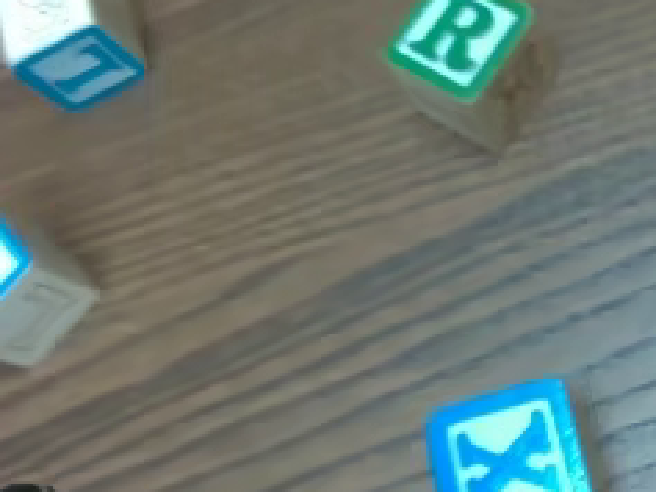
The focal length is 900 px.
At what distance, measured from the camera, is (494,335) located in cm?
22.1

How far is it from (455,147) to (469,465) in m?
0.09

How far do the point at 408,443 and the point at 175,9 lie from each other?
16.2cm

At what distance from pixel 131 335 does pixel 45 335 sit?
2.4cm

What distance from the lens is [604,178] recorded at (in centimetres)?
22.2

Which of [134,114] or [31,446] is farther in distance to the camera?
[134,114]

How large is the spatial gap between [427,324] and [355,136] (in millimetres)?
60

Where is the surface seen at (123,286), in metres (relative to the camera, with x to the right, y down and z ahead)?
(-0.056, 0.011, 0.271)

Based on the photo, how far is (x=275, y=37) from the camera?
0.28m

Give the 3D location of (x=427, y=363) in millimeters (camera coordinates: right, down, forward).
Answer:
(26, 29, 226)

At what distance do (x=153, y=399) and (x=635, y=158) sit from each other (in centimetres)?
14.3

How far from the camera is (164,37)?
29.7cm

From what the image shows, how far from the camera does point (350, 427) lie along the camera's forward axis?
0.23m

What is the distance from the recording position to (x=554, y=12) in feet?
0.80

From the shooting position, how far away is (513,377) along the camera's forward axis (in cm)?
21.6

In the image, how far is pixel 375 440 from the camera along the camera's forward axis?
0.739 ft

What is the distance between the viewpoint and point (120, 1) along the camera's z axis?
11.64 inches

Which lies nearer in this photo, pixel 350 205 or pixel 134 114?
pixel 350 205

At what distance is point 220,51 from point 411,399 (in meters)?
0.13

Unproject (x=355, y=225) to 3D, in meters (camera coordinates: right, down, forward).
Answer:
(0.009, -0.006, 0.247)

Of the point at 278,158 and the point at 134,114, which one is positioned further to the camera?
the point at 134,114
